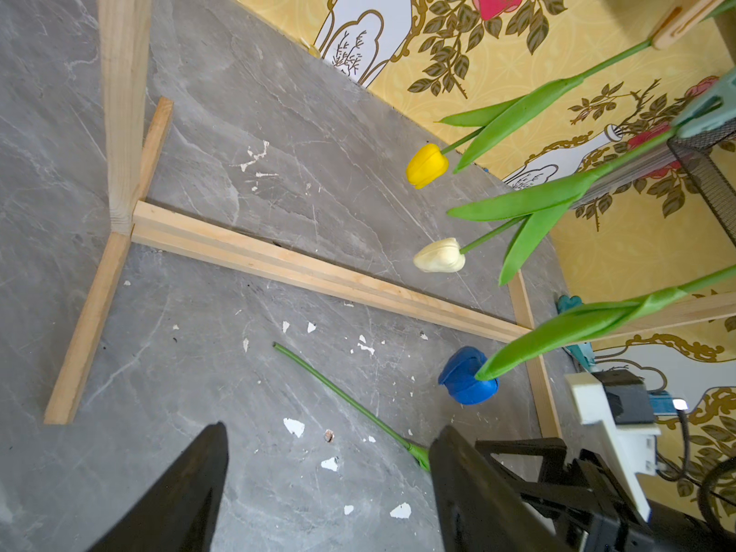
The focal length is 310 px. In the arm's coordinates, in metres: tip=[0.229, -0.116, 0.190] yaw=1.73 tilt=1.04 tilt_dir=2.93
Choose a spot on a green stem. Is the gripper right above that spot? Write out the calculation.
Green stem: at (403, 441)
Where the gripper would land: (198, 436)
Offset right in the picture ≈ 0.205 m
Offset up in the picture ≈ -0.007 m
Picture right, in the arm's axes = (cos(yaw), sin(yaw)) = (cos(1.73), sin(1.73)) = (-0.159, 0.987)
Picture up, in the arm's axes = (-sin(yaw), cos(yaw)) = (-0.987, -0.159)
Move = offset right × picture right + offset up × picture up = 0.205 × (-0.159, 0.987) + (-0.007) × (-0.987, -0.159) = (-0.026, 0.203) m
New position = tip + move = (0.229, -0.116) + (-0.026, 0.203) = (0.203, 0.087) m
Length of the move = √((-0.026)² + 0.203²) = 0.205 m
Lined up (within 0.02 m)? 0.205 ≥ 0.02, so no
